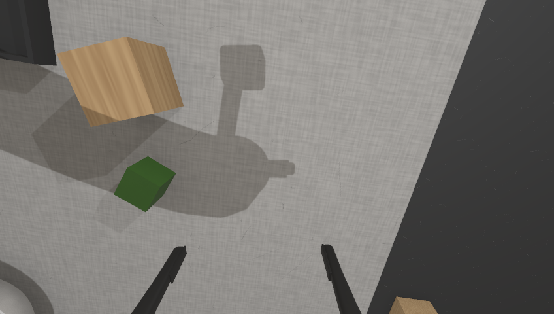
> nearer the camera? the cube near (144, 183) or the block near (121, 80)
block
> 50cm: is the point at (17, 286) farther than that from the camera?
No.
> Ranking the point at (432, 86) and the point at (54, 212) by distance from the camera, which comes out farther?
point at (54, 212)
